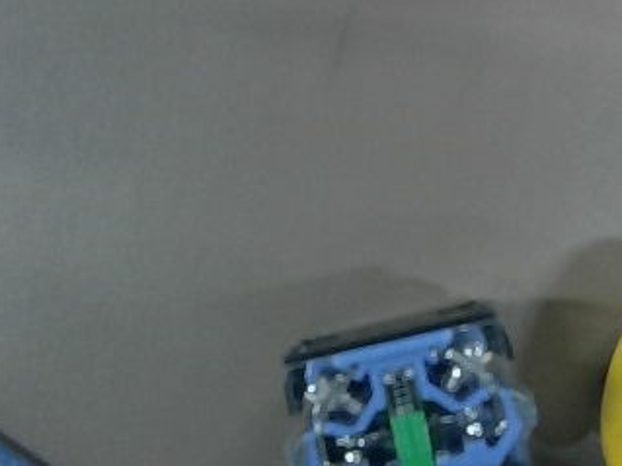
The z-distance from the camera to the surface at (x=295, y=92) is 16.4 cm.
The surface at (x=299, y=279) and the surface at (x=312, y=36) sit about 4.4 cm from each other.
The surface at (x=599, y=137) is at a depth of 16.1 cm.
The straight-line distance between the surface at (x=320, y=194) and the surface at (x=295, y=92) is 1.9 cm.
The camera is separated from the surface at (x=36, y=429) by 16.8 cm.
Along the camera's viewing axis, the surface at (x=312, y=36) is 16.3 cm out.
